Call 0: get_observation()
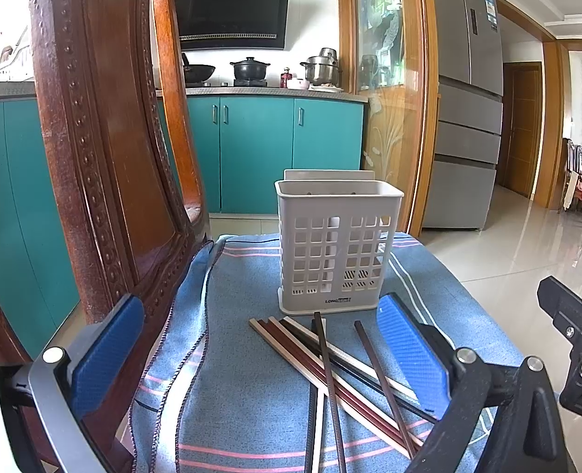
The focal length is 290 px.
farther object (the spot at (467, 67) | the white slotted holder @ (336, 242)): The spot at (467, 67)
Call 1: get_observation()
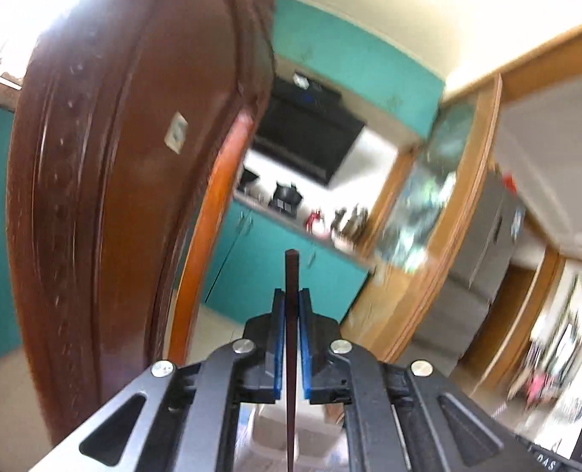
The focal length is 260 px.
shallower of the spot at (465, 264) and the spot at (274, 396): The spot at (274, 396)
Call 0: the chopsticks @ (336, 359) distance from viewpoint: 11.0 inches
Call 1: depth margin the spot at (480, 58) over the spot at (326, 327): 42.1 inches
